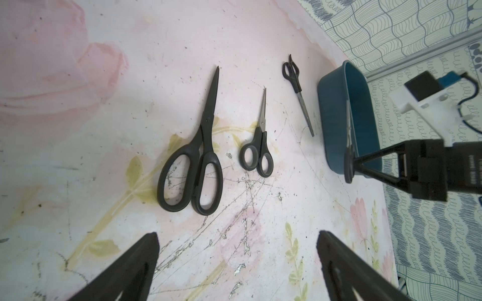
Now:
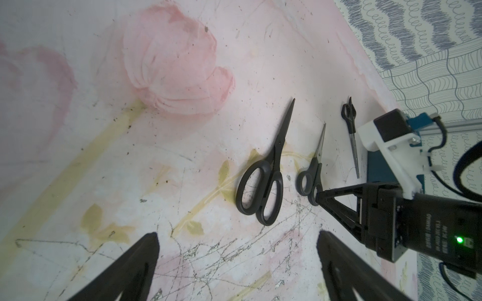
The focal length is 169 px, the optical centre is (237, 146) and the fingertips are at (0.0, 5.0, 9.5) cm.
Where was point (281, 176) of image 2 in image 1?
[217, 156]
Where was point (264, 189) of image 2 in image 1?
[195, 176]
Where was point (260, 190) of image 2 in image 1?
[190, 179]
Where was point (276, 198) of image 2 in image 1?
[217, 182]
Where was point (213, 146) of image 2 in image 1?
[109, 144]
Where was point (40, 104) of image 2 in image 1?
out of view
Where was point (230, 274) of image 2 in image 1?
[170, 282]
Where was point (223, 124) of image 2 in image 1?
[119, 114]
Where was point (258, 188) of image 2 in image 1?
[188, 177]
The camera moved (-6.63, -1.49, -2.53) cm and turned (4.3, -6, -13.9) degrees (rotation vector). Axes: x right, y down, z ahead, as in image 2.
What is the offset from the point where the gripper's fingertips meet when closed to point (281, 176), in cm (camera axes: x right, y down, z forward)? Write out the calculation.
Same point in image 1: (217, 156)
Lens distortion: small
With the camera's turn undone = (217, 156) rotated by (-4.3, 6, 13.9) degrees = (231, 166)
Shift in x = 231 - 281 = -50 px
Pixels from centre = 231 - 237 = -6 px
Depth = (focal length * move right - pixels from centre * move ahead) / shift = (169 * (-6.63) - (-6) * (-2.53)) / (-50) = (-1120.47 - 15.18) / (-50) = -1135.65 / (-50) = 22.7 cm
Right of the camera: about 5.9 cm
Down from the camera: about 3.7 cm
From the fingertips = (right, down, depth) - fingertips = (5.9, 3.7, 22.7) - (0.0, 5.0, 9.5) = (5.9, -1.3, 13.2) cm
Is that point where the fingertips would close? no
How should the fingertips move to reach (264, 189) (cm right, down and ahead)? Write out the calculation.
Same point in image 1: (195, 176)
Lens distortion: small
With the camera's turn undone = (195, 176) rotated by (-4.3, 6, 13.9) degrees = (205, 180)
Shift in x = 205 - 264 = -59 px
Pixels from centre = 205 - 237 = -32 px
Depth = (focal length * move right - pixels from centre * move ahead) / shift = (169 * (-6.63) - (-32) * (-2.53)) / (-59) = (-1120.47 - 80.96) / (-59) = -1201.43 / (-59) = 20.4 cm
Right of the camera: about 3.3 cm
Down from the camera: about 4.8 cm
From the fingertips = (right, down, depth) - fingertips = (3.3, 4.8, 20.4) - (0.0, 5.0, 9.5) = (3.3, -0.2, 10.9) cm
Is that point where the fingertips would close? no
